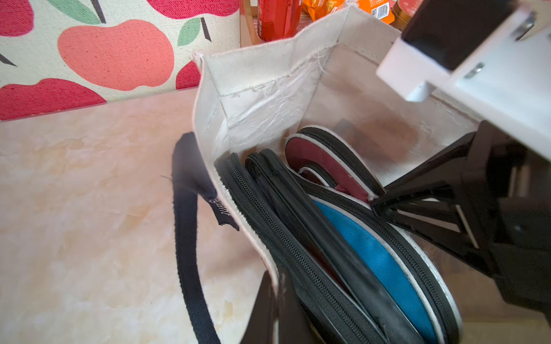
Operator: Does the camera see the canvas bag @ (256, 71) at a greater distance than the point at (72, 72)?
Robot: no
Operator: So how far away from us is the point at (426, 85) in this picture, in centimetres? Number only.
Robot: 7.5
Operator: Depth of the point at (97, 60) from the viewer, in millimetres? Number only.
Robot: 371
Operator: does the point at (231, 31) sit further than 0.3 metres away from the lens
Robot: yes
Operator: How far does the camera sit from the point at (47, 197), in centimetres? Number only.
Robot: 31.9
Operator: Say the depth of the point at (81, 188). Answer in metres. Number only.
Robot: 0.331
